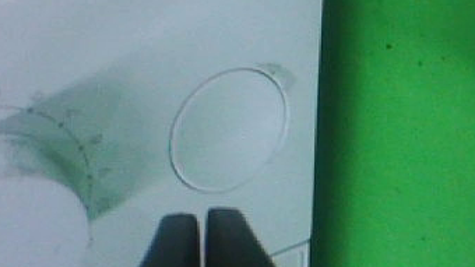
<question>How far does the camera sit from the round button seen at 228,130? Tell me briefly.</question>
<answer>171 mm, roughly.</answer>
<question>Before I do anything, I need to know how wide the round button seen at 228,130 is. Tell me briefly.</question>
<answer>Maybe 33 mm.</answer>
